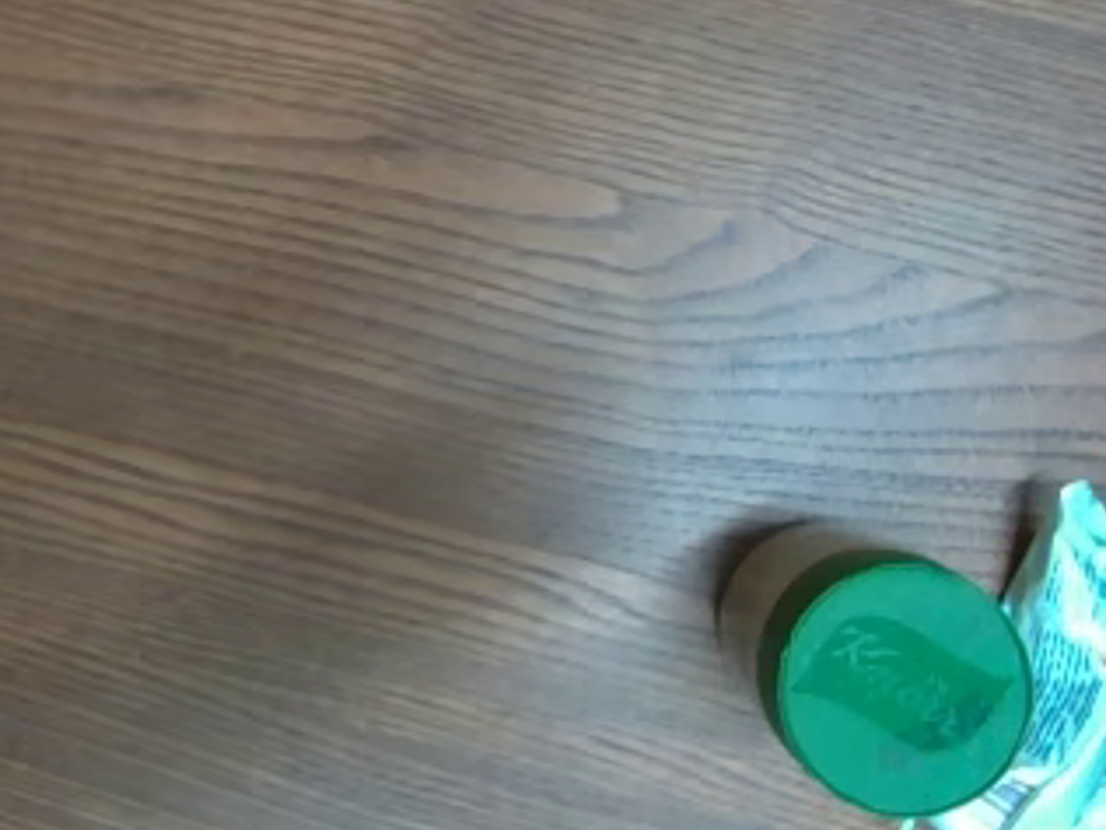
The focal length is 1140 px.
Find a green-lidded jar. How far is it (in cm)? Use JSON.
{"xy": [869, 639], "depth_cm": 29.3}
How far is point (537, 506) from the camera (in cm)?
37.9
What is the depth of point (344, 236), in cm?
38.5
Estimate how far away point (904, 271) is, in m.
0.379
